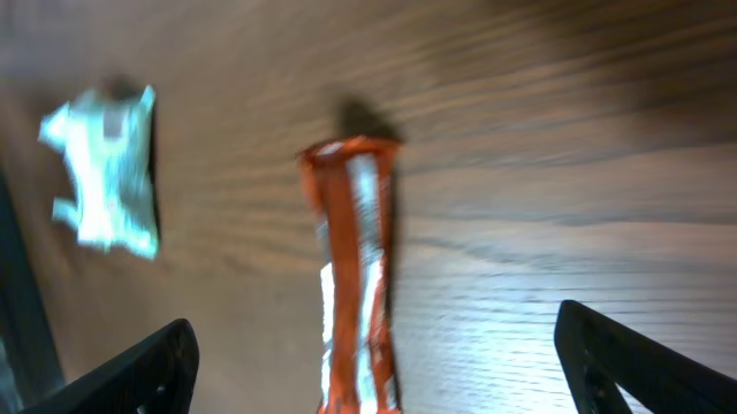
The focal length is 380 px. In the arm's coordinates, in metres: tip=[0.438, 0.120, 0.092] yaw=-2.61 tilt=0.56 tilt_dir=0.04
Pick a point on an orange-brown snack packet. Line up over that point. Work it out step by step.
Orange-brown snack packet: at (347, 165)
Where the gripper would land: (466, 245)
Error right in the picture ≈ -0.051 m
Error up in the picture ≈ 0.039 m
Picture right, in the arm's axes = (cos(yaw), sin(yaw)) = (cos(-2.61), sin(-2.61)) = (-0.862, -0.507)
Picture up, in the arm's axes = (-sin(yaw), cos(yaw)) = (0.507, -0.862)
Move = error right * picture right + error up * picture up = -0.051 * (-0.862, -0.507) + 0.039 * (0.507, -0.862) = (0.064, -0.008) m
New position = tip + move = (0.438, 0.120) + (0.064, -0.008) = (0.502, 0.112) m
Distance to move = sqrt(0.064^2 + (-0.008)^2) = 0.064 m
Lined up to begin with (within 0.02 m)? 0.064 >= 0.02, so no
